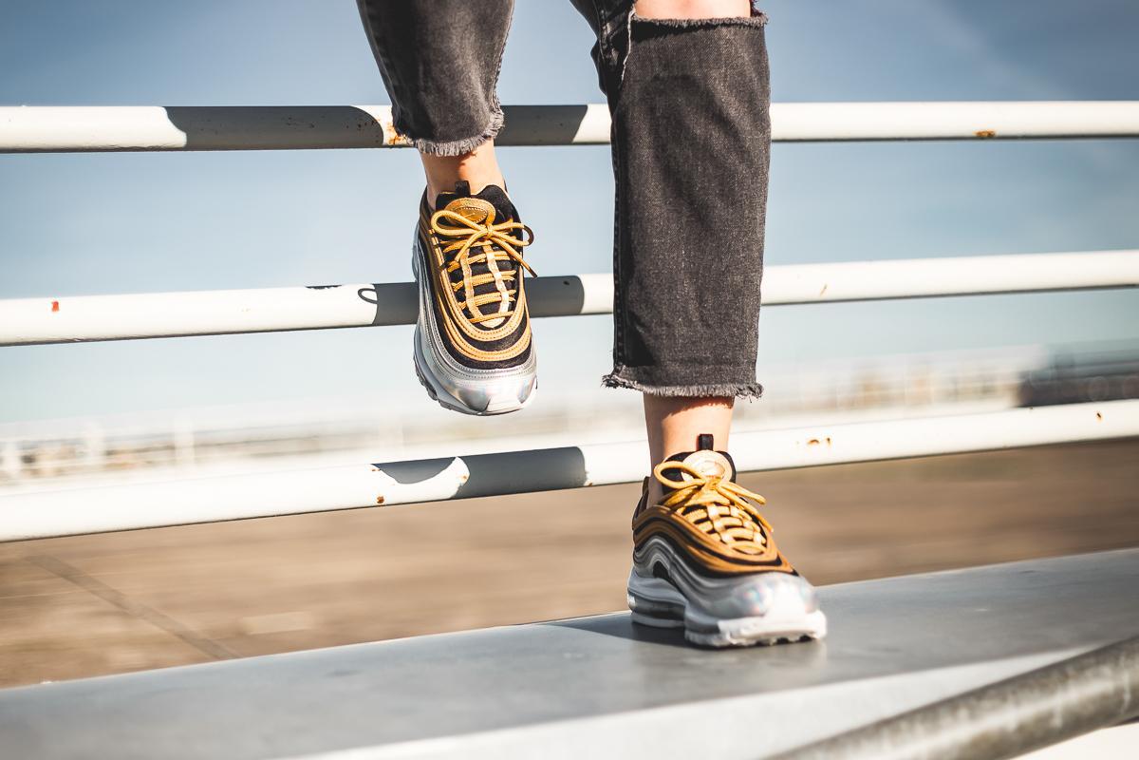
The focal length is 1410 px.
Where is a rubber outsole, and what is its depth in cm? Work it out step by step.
Pixel: (724, 627)
Edges: (631, 611), (825, 636)
Span in pixels = √((825 - 631)² + (636 - 611)²) = 196 px
True span ≈ 16.2 cm
Distance from the camera = focal length · true span / span in pixels = 1410 · 16.2 / 196 = 116.5 cm
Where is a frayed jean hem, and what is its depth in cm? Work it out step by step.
Pixel: (682, 389)
Edges: (602, 381), (762, 394)
Span in pixels = √((762 - 602)² + (394 - 381)²) = 161 px
True span ≈ 14.5 cm
Distance from the camera = focal length · true span / span in pixels = 1410 · 14.5 / 161 = 127.0 cm
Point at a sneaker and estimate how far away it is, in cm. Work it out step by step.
Pixel: (474, 303)
Edges: (465, 182), (480, 412)
Span in pixels = √((480 - 465)² + (412 - 182)²) = 230 px
True span ≈ 22.4 cm
Distance from the camera = focal length · true span / span in pixels = 1410 · 22.4 / 230 = 137.3 cm
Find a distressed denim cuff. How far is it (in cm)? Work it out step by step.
Pixel: (685, 382)
Edges: (603, 377), (762, 387)
Span in pixels = √((762 - 603)² + (387 - 377)²) = 159 px
True span ≈ 14.4 cm
Distance from the camera = focal length · true span / span in pixels = 1410 · 14.4 / 159 = 127.7 cm
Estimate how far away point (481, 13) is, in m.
1.275
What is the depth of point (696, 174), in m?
1.262
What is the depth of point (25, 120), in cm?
135.8
